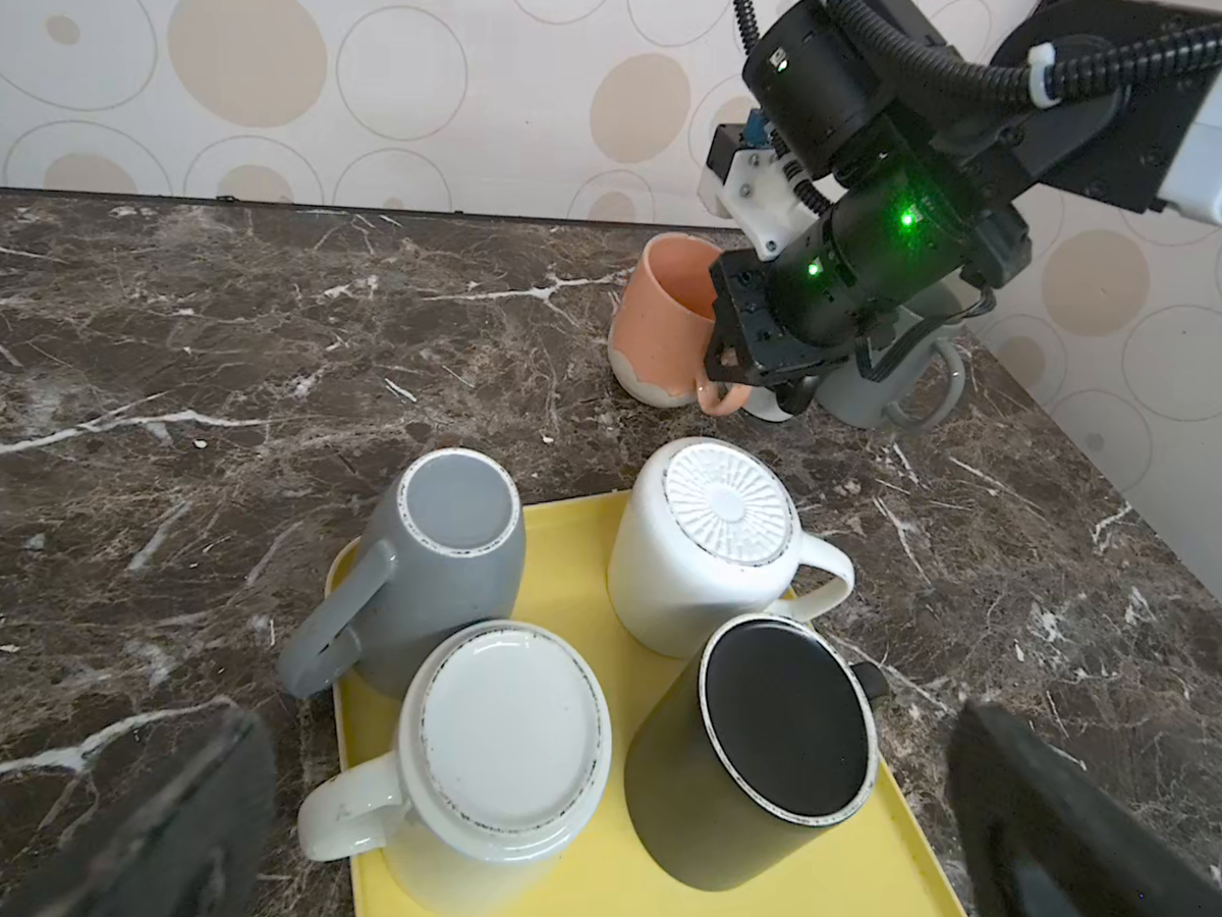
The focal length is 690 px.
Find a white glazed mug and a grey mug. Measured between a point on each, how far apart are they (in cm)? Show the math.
White glazed mug: at (712, 546), depth ≈ 33.5 cm
Grey mug: at (440, 558), depth ≈ 27.3 cm
Offset across the image ≈ 11.8 cm
Depth offset = 33.5 - 27.3 = 6.2 cm
Total distance = √(offset across the image² + depth offset²) = √(11.8² + 6.2²) = 13.3 cm
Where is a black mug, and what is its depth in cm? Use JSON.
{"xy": [753, 758], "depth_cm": 26.2}
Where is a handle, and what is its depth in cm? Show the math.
Position in the image: (325, 648)
Edges: (290, 693), (395, 554)
Size in pixels = √((395 - 290)² + (693 - 554)²) = 174 px
True size ≈ 7.4 cm
Distance from the camera = focal length · true size / size in pixels = 690 · 7.4 / 174 = 29.3 cm
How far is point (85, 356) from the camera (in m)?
0.404
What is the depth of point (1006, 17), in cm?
73.6
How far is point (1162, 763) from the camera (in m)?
0.444
